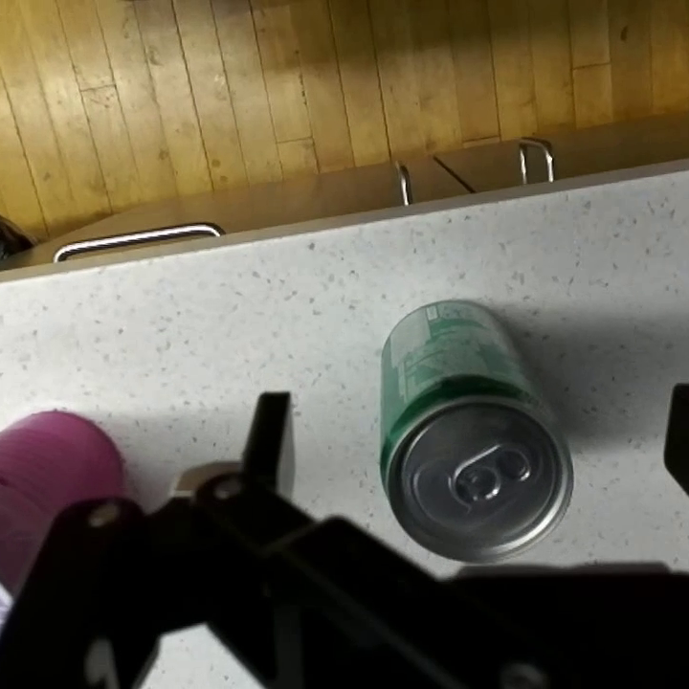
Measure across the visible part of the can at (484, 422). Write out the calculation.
Actual size ≈ 5.2 cm
Edge pixels: (380, 470), (542, 396)
Size in the image = √((542 - 380)² + (470 - 396)²) = 178 px
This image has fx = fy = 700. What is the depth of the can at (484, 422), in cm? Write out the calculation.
Distance = focal length × actual size / size in the image = 700 × 5.2 / 178 = 20.4 cm
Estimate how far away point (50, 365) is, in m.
0.305
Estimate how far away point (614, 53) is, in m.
1.096
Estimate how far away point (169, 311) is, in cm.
29.6
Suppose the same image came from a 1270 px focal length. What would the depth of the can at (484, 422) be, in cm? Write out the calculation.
Distance = focal length × actual size / size in the image = 1270 × 5.2 / 178 = 37.1 cm
